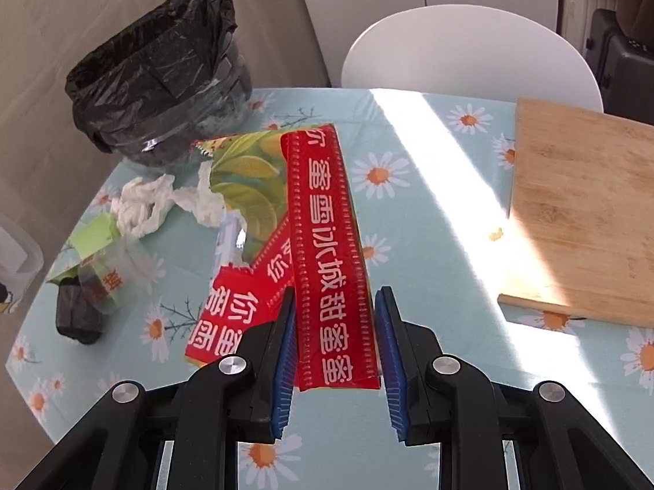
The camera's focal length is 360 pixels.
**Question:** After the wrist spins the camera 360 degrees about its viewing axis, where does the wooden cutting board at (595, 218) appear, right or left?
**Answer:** Right.

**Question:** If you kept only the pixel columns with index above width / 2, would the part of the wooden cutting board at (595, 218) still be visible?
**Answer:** Yes.

